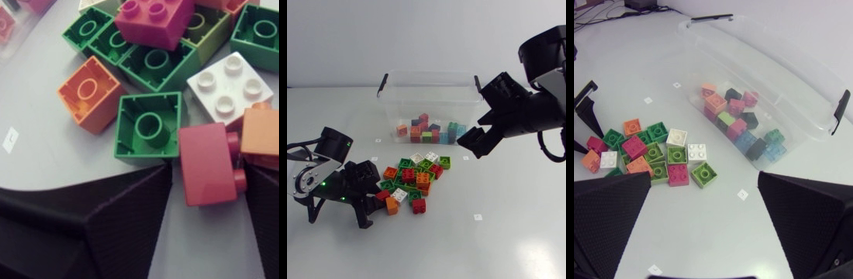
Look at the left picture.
est. distance point (31, 168) to the red brick at (203, 149): 4.9 in
z offset point (99, 160) from point (216, 147): 1.9 in
depth at the red brick at (203, 149): 3.8 in
distance from camera to point (31, 168): 6.3 in
point (260, 227)/point (2, 110) farther from lens: point (2, 110)
point (240, 48) camera range: 4.4 in
point (233, 202) distance from lens: 4.3 in
line length point (2, 110) to point (216, 147): 7.4 in
